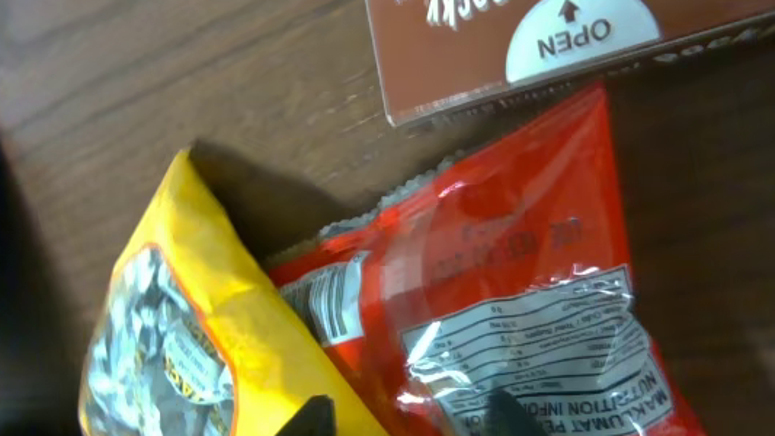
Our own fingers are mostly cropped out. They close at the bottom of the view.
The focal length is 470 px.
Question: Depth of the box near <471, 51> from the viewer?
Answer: about 8.9 cm

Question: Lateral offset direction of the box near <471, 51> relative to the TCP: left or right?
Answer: right

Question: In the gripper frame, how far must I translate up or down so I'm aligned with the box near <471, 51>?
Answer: 7.0 cm up

